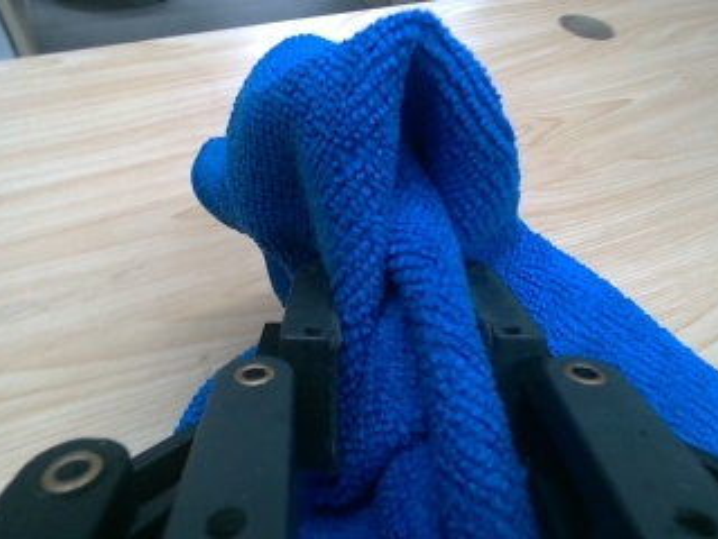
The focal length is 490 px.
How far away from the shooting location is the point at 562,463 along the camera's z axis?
0.065 meters

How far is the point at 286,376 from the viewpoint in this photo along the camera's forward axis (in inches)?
2.70

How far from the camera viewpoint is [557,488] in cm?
6.6

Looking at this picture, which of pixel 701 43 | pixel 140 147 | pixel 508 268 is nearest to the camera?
pixel 508 268

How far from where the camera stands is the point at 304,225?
0.110 m

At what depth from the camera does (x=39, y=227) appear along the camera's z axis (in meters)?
0.221

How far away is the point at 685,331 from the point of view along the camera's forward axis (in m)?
0.226

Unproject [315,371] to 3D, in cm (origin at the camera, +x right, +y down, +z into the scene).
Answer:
(-0.7, 1.6, 7.5)

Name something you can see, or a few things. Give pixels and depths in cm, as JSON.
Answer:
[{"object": "table", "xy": [34, 203], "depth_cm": 23.0}, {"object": "cloth", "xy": [404, 279], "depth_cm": 8.8}]

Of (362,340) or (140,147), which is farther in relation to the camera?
(140,147)

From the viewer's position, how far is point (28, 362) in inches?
7.05

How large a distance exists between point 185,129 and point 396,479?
25.6 cm

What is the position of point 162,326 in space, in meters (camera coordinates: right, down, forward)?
(-0.080, 0.023, 0.196)

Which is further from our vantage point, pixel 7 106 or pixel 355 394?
pixel 7 106

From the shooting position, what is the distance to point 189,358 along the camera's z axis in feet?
0.619

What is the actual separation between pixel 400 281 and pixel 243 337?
0.407 feet

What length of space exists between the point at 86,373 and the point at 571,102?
34.1 cm

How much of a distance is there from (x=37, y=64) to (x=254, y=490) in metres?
0.360
